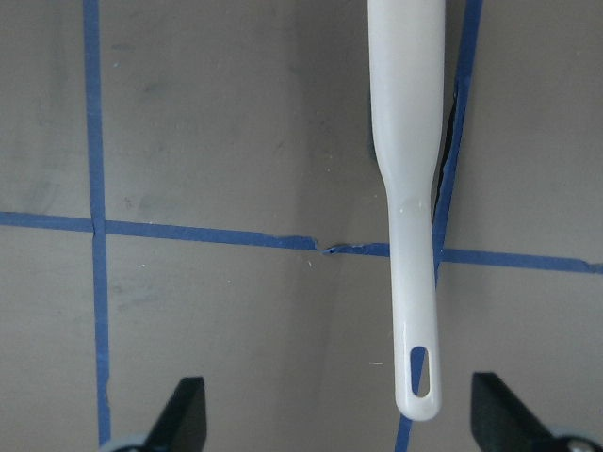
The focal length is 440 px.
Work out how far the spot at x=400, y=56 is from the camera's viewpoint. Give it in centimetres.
22.3 cm
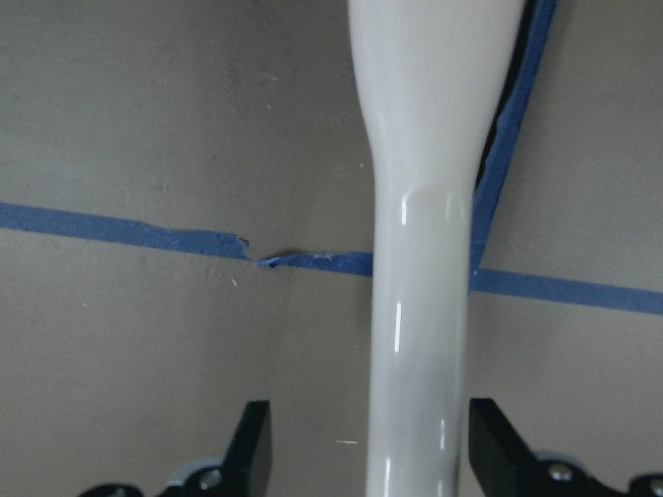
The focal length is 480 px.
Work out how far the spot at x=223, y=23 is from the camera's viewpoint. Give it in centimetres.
14.9 cm
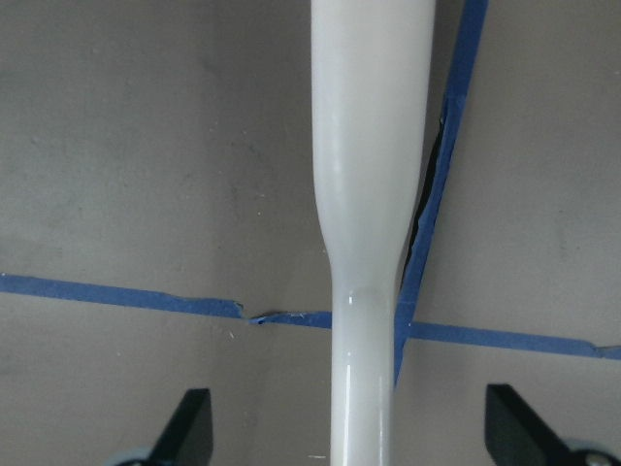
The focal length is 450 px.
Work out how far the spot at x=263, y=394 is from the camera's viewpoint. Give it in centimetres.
24.7 cm
